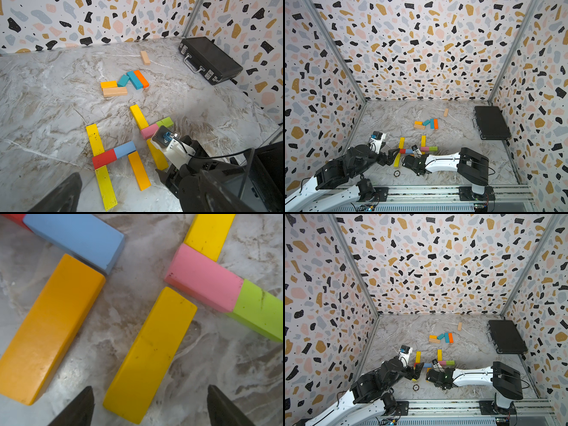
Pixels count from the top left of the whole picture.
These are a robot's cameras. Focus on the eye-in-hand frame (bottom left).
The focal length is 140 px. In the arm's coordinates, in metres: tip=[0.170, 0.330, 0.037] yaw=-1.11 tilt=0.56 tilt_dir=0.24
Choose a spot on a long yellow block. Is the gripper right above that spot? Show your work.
Long yellow block: pixel (149, 355)
Where the gripper would land: (151, 389)
Gap right in the image ≈ -0.001 m
Gap up in the image ≈ 0.022 m
Image right, in the arm's axes = (cos(yaw), sin(yaw)) = (cos(-1.11), sin(-1.11)) = (0.445, -0.896)
Image up, in the arm's axes = (-sin(yaw), cos(yaw)) = (0.896, 0.445)
Move = gap right × image right + gap up × image up = -0.001 × (0.445, -0.896) + 0.022 × (0.896, 0.445) = (0.019, 0.011) m
Target = tip + move = (0.170, 0.330) + (0.019, 0.011) = (0.189, 0.341) m
Length of the move = √(0.019² + 0.011²) = 0.022 m
Lined up (within 0.02 m)? 0.022 ≥ 0.02, so no
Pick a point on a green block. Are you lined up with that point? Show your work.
Green block: pixel (265, 310)
Where the gripper would land: (151, 389)
Gap right in the image ≈ 0.097 m
Gap up in the image ≈ 0.054 m
Image right, in the arm's axes = (cos(yaw), sin(yaw)) = (cos(-1.11), sin(-1.11)) = (0.445, -0.896)
Image up, in the arm's axes = (-sin(yaw), cos(yaw)) = (0.896, 0.445)
Move = gap right × image right + gap up × image up = 0.097 × (0.445, -0.896) + 0.054 × (0.896, 0.445) = (0.092, -0.063) m
Target = tip + move = (0.170, 0.330) + (0.092, -0.063) = (0.262, 0.267) m
Length of the move = √(0.092² + (-0.063)²) = 0.112 m
Lined up (within 0.02 m)? 0.112 ≥ 0.02, so no
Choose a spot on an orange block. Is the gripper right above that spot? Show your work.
Orange block: pixel (44, 330)
Where the gripper would land: (151, 389)
Gap right in the image ≈ -0.070 m
Gap up in the image ≈ 0.038 m
Image right, in the arm's axes = (cos(yaw), sin(yaw)) = (cos(-1.11), sin(-1.11)) = (0.445, -0.896)
Image up, in the arm's axes = (-sin(yaw), cos(yaw)) = (0.896, 0.445)
Move = gap right × image right + gap up × image up = -0.070 × (0.445, -0.896) + 0.038 × (0.896, 0.445) = (0.003, 0.080) m
Target = tip + move = (0.170, 0.330) + (0.003, 0.080) = (0.173, 0.410) m
Length of the move = √(0.003² + 0.080²) = 0.080 m
Lined up (within 0.02 m)? 0.080 ≥ 0.02, so no
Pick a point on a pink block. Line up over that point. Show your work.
Pink block: pixel (202, 277)
Where the gripper would land: (151, 389)
Gap right in the image ≈ 0.040 m
Gap up in the image ≈ 0.077 m
Image right, in the arm's axes = (cos(yaw), sin(yaw)) = (cos(-1.11), sin(-1.11)) = (0.445, -0.896)
Image up, in the arm's axes = (-sin(yaw), cos(yaw)) = (0.896, 0.445)
Move = gap right × image right + gap up × image up = 0.040 × (0.445, -0.896) + 0.077 × (0.896, 0.445) = (0.087, -0.002) m
Target = tip + move = (0.170, 0.330) + (0.087, -0.002) = (0.257, 0.328) m
Length of the move = √(0.087² + (-0.002)²) = 0.087 m
Lined up before the move (within 0.02 m)? 0.087 ≥ 0.02, so no
